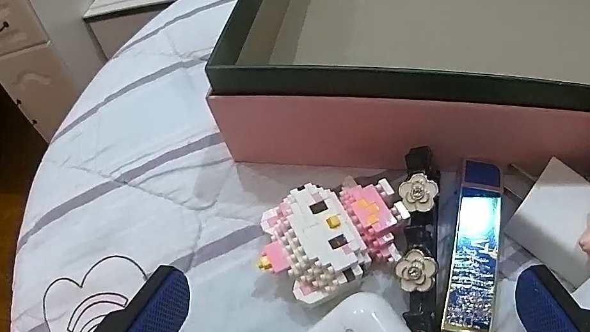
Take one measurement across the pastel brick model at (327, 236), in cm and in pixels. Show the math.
Physical size ≈ 5.6 cm
Edge pixels: (276, 272), (393, 191)
Apparent size = √((393 - 276)² + (272 - 191)²) = 142 px
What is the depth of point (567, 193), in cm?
15.5
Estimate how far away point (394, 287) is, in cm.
15.2
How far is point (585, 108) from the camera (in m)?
0.144
